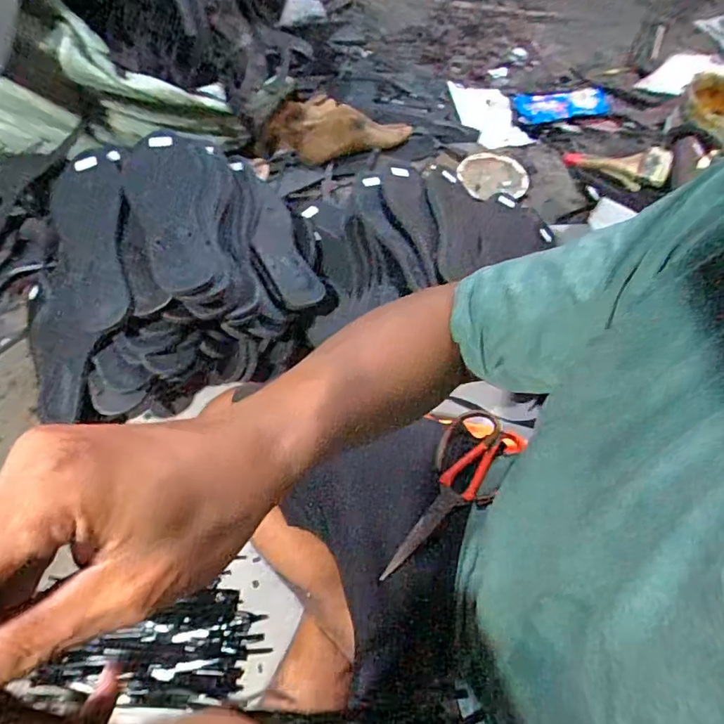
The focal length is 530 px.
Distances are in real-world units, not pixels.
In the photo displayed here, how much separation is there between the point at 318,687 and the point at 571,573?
0.394 meters

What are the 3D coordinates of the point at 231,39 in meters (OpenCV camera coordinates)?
(-0.208, -0.516, 0.844)

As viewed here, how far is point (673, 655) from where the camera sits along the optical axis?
9.11 inches

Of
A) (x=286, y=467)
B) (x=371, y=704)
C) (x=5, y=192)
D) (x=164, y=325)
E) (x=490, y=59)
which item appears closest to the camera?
(x=286, y=467)

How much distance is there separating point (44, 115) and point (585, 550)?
101.6cm

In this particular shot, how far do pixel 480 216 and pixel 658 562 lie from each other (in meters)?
0.669

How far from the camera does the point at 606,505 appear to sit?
28.7 centimetres

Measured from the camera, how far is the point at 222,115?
2.964 ft

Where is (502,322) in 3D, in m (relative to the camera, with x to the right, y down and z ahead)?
(0.091, -0.026, 0.343)

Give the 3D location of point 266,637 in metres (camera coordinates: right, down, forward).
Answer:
(-0.120, 0.344, 0.660)

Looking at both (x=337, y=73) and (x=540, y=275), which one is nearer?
(x=540, y=275)

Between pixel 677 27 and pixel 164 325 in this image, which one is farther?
pixel 677 27

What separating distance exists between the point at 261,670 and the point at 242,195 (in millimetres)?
618

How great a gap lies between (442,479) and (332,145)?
2.371 ft

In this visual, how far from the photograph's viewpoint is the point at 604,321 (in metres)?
0.287

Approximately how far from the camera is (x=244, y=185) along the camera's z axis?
0.752 metres

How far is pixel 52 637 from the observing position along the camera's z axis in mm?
165

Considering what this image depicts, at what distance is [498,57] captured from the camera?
1.253 meters

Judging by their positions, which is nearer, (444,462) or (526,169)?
(444,462)

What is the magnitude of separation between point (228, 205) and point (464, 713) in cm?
64.1

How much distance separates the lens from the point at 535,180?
40.23 inches

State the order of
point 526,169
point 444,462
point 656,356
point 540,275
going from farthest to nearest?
point 526,169 → point 444,462 → point 540,275 → point 656,356

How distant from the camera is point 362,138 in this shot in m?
1.019
